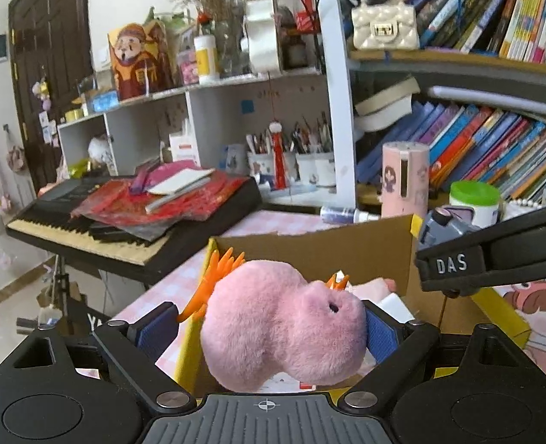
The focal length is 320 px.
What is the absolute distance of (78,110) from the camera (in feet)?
3.497

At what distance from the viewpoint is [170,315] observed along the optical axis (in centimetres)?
12.2

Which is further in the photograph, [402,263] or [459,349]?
[402,263]

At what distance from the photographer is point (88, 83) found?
93.3 cm

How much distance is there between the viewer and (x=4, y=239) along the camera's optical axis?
1.740 meters

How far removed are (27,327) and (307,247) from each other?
4.682ft

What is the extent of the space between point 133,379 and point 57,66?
1961mm

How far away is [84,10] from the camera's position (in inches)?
42.86

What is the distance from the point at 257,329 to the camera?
115mm

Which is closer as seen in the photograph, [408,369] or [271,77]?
[408,369]

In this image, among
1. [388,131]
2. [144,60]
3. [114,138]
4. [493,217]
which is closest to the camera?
[493,217]

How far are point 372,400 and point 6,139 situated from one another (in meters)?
2.641

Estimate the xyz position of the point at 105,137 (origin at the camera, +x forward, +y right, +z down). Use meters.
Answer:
(1.145, -0.677, -0.344)

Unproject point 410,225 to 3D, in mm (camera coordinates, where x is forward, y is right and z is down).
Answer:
(350, 160, 4)

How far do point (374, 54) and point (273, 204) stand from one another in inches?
16.76

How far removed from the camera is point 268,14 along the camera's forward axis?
0.500 m

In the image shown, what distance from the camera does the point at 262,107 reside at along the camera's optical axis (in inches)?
37.49

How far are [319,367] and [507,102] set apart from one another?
62.2 centimetres

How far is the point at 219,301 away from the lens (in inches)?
4.81

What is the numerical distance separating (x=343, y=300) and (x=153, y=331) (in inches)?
2.93

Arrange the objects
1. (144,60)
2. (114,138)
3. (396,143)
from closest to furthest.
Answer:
(396,143) → (144,60) → (114,138)

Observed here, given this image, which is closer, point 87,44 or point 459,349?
point 459,349

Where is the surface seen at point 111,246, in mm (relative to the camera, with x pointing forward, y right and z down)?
(606, -334, 50)
